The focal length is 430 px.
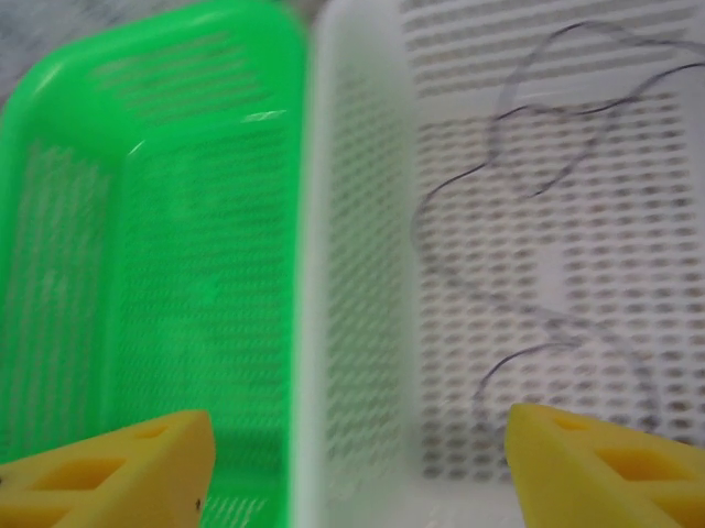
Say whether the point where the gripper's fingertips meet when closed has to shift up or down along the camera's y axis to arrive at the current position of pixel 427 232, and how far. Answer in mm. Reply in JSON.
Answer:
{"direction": "up", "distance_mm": 58}

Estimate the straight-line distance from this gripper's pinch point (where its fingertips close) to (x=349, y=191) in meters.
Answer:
0.179

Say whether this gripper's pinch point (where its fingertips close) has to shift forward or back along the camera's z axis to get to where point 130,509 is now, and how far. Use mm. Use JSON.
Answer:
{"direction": "back", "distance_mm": 31}

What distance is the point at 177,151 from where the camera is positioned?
15.77 inches

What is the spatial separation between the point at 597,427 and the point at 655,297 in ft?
0.755

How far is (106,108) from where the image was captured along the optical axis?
37.1cm

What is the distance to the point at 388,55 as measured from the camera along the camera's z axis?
27.8cm

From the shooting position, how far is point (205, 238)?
0.371 m

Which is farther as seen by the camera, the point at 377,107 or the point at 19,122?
the point at 19,122

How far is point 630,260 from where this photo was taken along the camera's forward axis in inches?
10.55

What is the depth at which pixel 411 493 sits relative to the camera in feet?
0.932

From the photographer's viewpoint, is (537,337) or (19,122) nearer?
(537,337)

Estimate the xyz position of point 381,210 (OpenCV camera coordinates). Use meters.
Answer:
(0.019, -0.036, 0.289)

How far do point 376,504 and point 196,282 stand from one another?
224 millimetres

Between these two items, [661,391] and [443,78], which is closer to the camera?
[661,391]

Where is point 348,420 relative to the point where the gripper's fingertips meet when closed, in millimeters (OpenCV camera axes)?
(-4, 49, 139)

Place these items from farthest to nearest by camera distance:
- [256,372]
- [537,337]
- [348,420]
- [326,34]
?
1. [256,372]
2. [537,337]
3. [326,34]
4. [348,420]

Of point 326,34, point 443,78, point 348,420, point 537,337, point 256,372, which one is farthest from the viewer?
point 256,372

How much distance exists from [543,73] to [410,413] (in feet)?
0.821

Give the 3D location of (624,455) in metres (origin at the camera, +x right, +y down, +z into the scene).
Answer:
(0.045, 0.032, 0.071)

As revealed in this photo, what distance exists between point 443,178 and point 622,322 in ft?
0.492

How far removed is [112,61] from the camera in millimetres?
332

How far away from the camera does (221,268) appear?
1.178 ft

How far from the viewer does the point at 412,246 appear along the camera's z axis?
0.310 metres

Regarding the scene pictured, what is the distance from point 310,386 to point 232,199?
0.213 meters

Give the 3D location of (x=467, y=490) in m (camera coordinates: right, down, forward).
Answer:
(0.073, 0.145, 0.273)

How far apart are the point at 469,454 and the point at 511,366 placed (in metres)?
0.063
